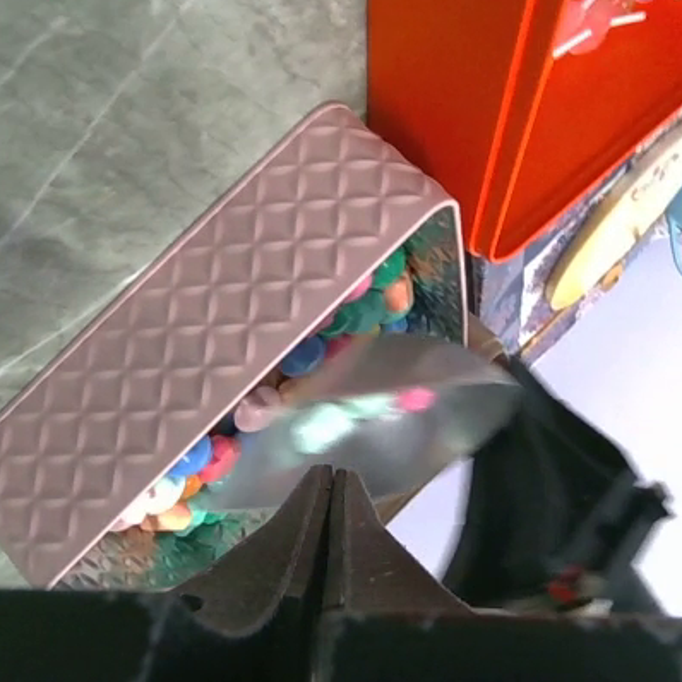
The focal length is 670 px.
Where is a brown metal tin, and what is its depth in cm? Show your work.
Location: (165, 364)
Opposite edges: (23, 574), (434, 184)
Size in pixels = √((434 - 23)² + (574 - 184)²) = 567 px
Physical size ≈ 16.0 cm
Distance = focal length · physical size / size in pixels = 670 · 16.0 / 567 = 18.9 cm
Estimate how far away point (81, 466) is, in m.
0.188
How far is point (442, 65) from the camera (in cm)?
17.9
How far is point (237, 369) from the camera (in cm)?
18.7
